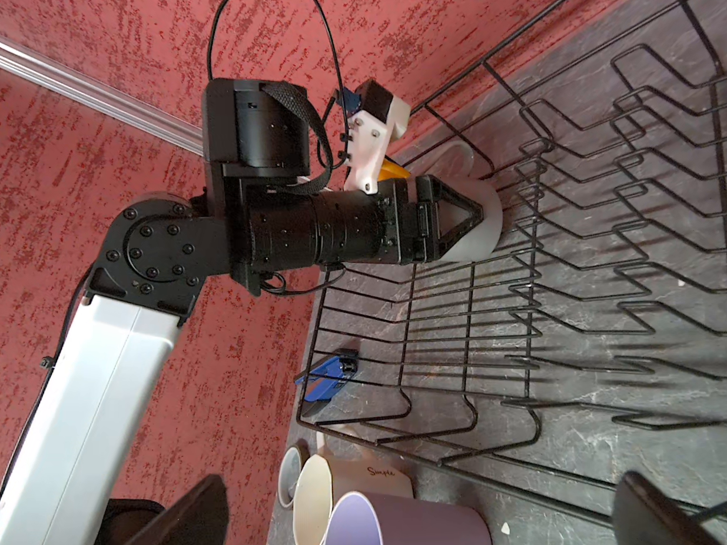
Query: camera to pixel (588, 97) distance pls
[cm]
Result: The camera sees pixel (588, 97) at a depth of 37.2 cm.
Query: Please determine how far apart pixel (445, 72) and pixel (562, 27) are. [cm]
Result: The straight-line distance between pixel (445, 72) and pixel (562, 27) is 15.7 cm.
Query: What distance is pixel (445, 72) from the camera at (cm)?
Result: The distance between the lens and pixel (445, 72) is 54.0 cm.
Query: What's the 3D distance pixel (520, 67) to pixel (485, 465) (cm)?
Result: The 3D distance between pixel (520, 67) and pixel (485, 465) comes to 43.2 cm.
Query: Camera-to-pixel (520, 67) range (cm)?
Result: The camera's distance to pixel (520, 67) comes out to 47.3 cm.
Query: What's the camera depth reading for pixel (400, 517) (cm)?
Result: The estimated depth of pixel (400, 517) from the camera is 30.3 cm.
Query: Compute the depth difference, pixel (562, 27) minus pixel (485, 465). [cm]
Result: The offset in depth of pixel (562, 27) relative to pixel (485, 465) is 6.5 cm.
